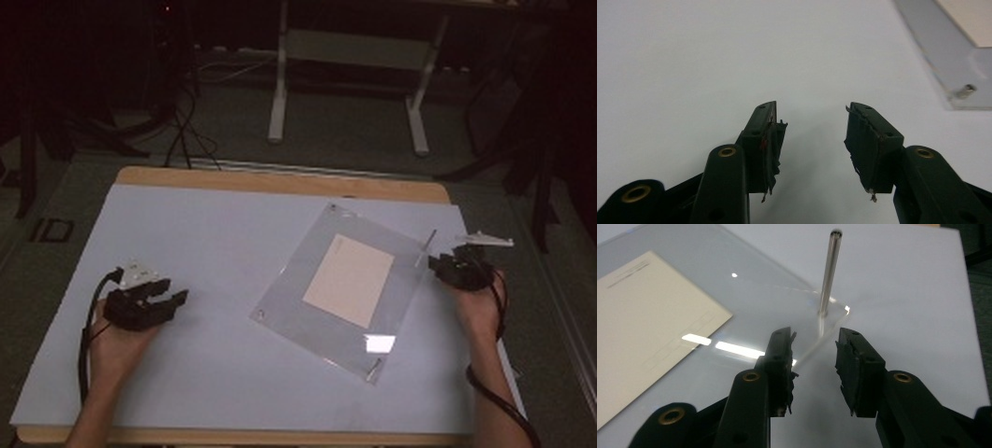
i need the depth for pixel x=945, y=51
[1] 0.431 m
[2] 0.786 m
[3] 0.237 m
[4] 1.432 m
[3] 0.237 m
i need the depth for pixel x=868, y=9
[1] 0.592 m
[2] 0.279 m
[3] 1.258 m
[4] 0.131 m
[2] 0.279 m
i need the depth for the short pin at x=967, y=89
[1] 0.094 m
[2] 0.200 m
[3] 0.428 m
[2] 0.200 m
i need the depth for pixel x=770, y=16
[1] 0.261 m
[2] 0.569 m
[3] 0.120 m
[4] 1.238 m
[1] 0.261 m
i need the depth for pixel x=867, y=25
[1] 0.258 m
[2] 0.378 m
[1] 0.258 m
